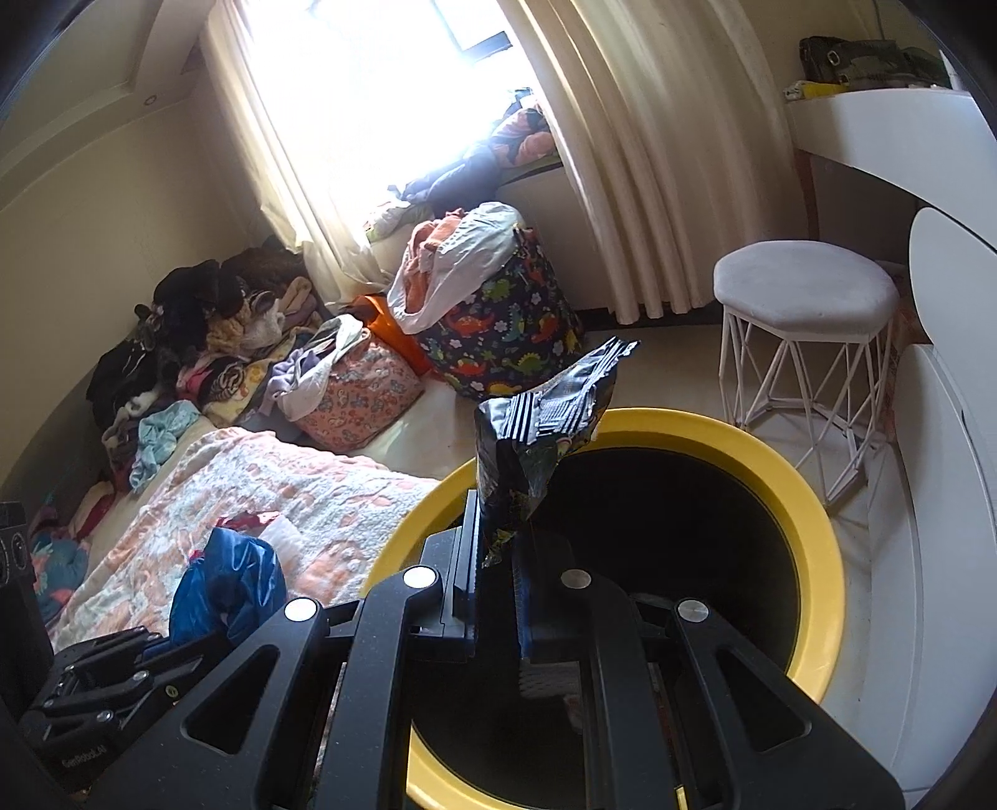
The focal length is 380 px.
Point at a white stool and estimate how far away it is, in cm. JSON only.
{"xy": [797, 291], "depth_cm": 40.8}
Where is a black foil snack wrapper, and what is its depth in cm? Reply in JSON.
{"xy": [528, 431], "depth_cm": 7.7}
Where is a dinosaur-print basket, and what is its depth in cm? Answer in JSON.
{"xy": [506, 338], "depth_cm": 109.8}
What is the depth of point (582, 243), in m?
1.157
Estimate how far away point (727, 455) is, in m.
0.194
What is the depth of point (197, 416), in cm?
121.9
